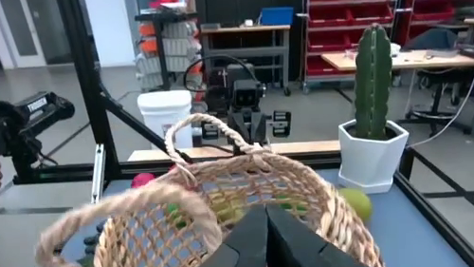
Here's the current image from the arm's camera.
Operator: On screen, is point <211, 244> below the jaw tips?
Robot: Yes.
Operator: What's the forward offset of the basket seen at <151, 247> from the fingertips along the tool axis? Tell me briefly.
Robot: About 26.4 cm, forward only.
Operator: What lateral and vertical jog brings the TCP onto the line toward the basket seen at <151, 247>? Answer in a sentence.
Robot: Shift it 12.7 cm left and 20.6 cm down.
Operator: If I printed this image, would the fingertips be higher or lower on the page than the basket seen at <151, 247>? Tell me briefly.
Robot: The fingertips are higher in the image.
